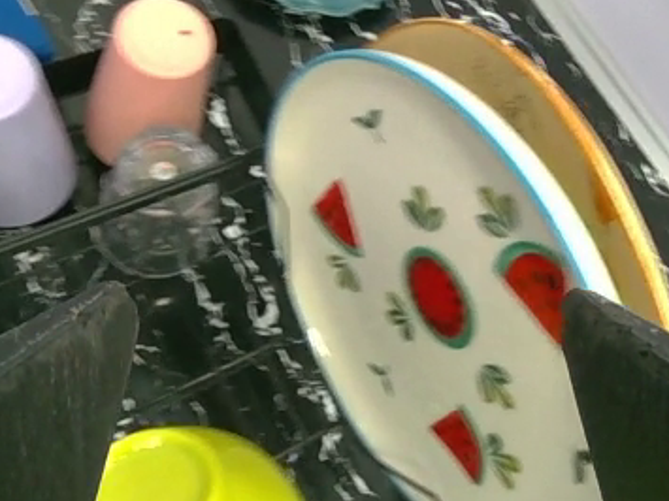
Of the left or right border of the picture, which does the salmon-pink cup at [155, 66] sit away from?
right
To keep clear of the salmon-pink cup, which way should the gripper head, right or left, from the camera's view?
right
